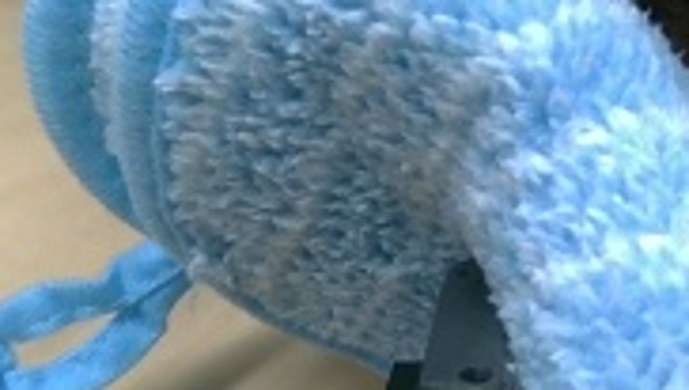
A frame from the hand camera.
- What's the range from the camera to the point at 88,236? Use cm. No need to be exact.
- Roughly 20 centimeters.
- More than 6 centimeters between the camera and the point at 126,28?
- yes
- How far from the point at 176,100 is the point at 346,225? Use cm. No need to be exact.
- Somewhere around 2 centimeters.
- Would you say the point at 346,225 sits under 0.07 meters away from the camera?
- no
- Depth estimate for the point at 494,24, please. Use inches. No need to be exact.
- Maybe 3 inches.
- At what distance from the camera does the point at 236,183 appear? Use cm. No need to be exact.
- Around 10 centimeters.
